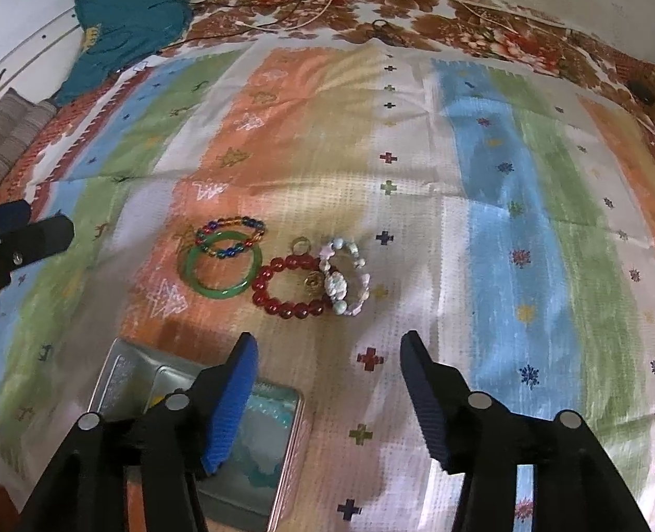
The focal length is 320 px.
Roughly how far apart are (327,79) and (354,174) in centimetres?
23.6

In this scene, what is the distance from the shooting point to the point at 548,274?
261 mm

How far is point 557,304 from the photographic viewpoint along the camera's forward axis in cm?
24.5

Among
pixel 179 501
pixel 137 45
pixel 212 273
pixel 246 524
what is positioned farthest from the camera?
pixel 137 45

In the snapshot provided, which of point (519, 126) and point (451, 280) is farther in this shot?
point (519, 126)

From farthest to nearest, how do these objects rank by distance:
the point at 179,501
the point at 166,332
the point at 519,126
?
the point at 519,126
the point at 166,332
the point at 179,501

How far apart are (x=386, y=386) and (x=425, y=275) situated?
0.336ft

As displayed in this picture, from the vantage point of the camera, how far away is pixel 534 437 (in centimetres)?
6.0

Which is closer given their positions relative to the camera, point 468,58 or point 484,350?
point 484,350

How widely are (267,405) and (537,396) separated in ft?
0.709

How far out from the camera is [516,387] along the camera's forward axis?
0.213 m

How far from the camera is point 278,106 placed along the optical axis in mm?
412

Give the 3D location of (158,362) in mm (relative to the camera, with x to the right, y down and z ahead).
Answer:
(-136, 77, 222)

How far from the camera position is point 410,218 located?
0.966 ft

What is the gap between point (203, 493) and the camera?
0.182 m

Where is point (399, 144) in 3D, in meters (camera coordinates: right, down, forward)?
(0.085, -0.144, 0.353)

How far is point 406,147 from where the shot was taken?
1.150 feet

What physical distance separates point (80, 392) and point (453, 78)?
0.663 meters

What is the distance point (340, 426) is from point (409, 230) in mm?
182

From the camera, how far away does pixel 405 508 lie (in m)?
0.167

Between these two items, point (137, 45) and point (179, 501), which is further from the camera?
point (137, 45)

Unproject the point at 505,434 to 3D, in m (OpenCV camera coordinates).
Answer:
(0.044, 0.042, 0.062)

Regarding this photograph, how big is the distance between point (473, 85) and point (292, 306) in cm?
46.9
